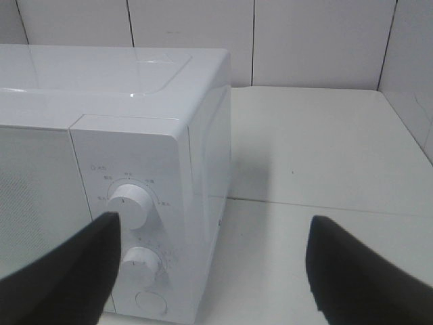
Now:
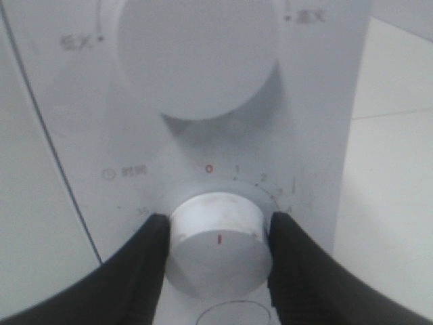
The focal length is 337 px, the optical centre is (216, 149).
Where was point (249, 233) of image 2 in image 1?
[142, 262]
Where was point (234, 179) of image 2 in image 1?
[146, 243]
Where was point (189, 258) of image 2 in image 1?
[125, 266]
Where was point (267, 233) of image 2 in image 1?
[155, 264]
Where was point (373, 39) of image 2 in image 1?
[374, 126]
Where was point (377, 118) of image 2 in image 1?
[320, 202]
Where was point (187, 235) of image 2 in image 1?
[124, 259]
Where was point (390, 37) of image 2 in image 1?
[390, 127]
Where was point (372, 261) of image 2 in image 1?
[249, 292]
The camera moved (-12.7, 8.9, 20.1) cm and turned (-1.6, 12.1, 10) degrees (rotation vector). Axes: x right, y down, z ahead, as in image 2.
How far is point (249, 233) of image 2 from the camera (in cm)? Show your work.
In image 1: (142, 262)
Lens distortion: small
With the camera's turn undone = (142, 262) rotated by (1.6, -12.1, -10) degrees = (86, 277)
Shift in x = 86 - 249 = -163 px
Pixels from centre = 86 - 216 = -130 px
Depth = (focal length * move right - pixels from centre * move ahead) / shift = (337 * (-12.7) - (-130) * 20.1) / (-163) = (-4279.9 - (-2613)) / (-163) = -1666.9 / (-163) = 10.2 cm
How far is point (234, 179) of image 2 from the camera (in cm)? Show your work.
In image 1: (146, 243)
Lens distortion: small
With the camera's turn undone = (146, 243) rotated by (1.6, -12.1, -10) degrees = (87, 256)
Shift in x = 87 - 234 = -147 px
Pixels from centre = 87 - 216 = -129 px
Depth = (focal length * move right - pixels from centre * move ahead) / shift = (337 * (-12.7) - (-129) * 20.1) / (-147) = (-4279.9 - (-2592.9)) / (-147) = -1687 / (-147) = 11.5 cm
